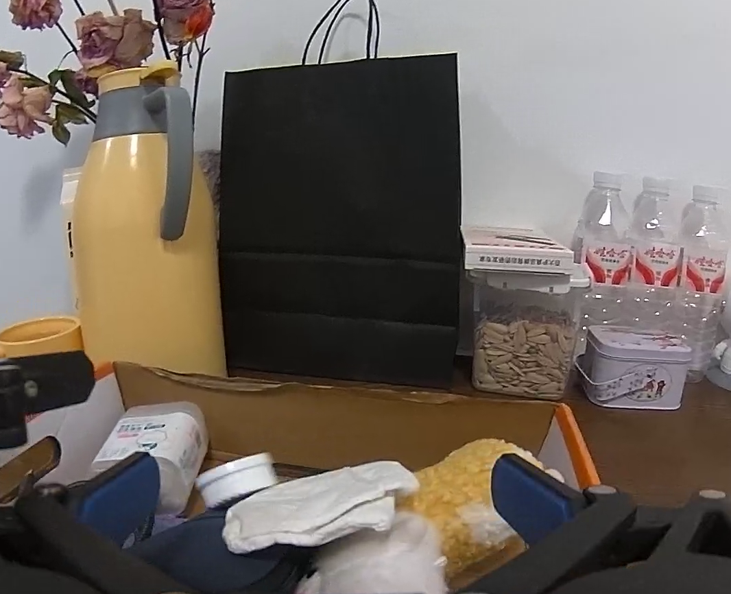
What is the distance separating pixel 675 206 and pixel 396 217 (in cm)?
33.1

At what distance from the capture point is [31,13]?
433mm

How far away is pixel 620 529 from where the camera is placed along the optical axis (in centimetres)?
7.4

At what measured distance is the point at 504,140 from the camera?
1.818ft

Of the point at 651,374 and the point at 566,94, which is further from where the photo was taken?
the point at 566,94

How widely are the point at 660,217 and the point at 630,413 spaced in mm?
228

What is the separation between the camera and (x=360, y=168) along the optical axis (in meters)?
0.488

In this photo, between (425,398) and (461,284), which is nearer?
(425,398)

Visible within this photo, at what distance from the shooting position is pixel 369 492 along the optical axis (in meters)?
0.176

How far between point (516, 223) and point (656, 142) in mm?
205

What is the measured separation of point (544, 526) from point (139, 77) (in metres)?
0.440

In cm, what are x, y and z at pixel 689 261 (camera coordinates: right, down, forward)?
(36.3, -4.6, 48.8)

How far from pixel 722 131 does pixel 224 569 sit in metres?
0.661

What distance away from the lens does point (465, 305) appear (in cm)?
49.7

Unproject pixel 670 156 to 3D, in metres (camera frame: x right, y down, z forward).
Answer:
(0.362, -0.171, 0.511)

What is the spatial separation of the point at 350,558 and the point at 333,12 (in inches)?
23.39

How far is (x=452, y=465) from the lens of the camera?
225 millimetres

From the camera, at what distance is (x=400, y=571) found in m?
0.158

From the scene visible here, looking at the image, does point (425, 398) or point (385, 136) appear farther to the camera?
point (385, 136)

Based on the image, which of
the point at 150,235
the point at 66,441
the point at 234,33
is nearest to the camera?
the point at 66,441

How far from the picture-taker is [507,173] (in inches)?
22.14

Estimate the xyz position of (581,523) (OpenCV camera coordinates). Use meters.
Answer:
(0.037, 0.037, 0.075)

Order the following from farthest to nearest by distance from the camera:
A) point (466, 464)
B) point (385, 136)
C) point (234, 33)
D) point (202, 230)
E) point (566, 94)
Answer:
point (234, 33) > point (566, 94) > point (385, 136) > point (202, 230) > point (466, 464)
